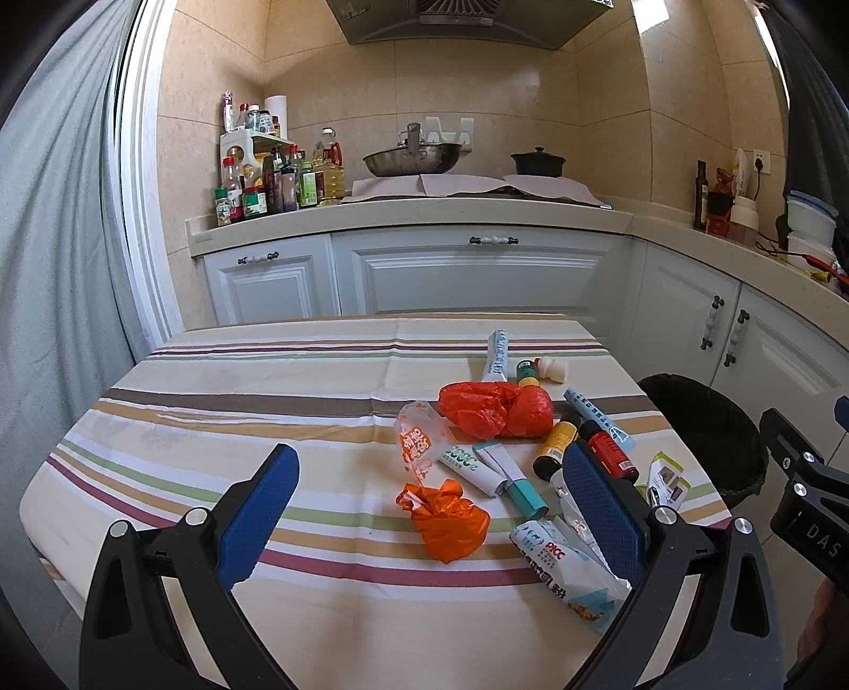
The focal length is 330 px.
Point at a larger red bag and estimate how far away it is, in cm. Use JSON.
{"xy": [487, 411], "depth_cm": 26.4}
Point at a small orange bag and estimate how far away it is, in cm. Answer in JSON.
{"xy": [452, 525], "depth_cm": 16.5}
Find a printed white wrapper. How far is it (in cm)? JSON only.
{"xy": [588, 588], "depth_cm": 12.9}
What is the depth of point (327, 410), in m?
0.31
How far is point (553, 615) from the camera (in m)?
0.13
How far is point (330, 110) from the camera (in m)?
0.99
